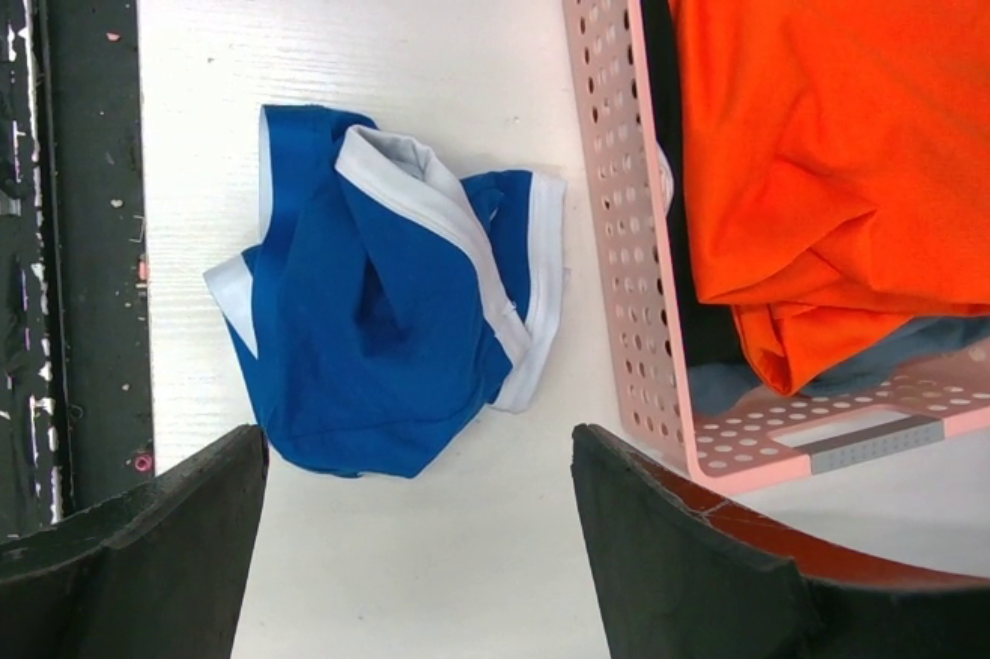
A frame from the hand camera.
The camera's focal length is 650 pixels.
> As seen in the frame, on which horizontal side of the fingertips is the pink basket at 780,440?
right
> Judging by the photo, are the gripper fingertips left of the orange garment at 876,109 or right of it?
left
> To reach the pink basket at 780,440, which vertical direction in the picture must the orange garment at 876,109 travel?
down
